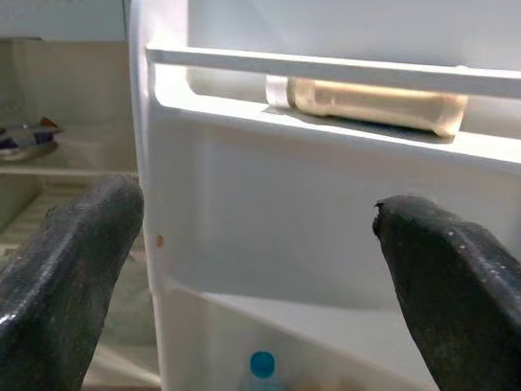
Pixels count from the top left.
Q1. Guess the length of the bottle seen at (435, 111).
A1. approximately 5.3 inches

Q2. How far should the jaws open to grab the bottle seen at (435, 111)?
A2. approximately 0.9 inches

Q3. the blue cap how wide
A3. approximately 1.2 inches

Q4. What's the camera depth reading for the blue cap?
A4. approximately 18.8 inches

Q5. how far is the bottle seen at (435, 111) from the blue cap seen at (262, 360) in real life
A5. approximately 14.4 inches

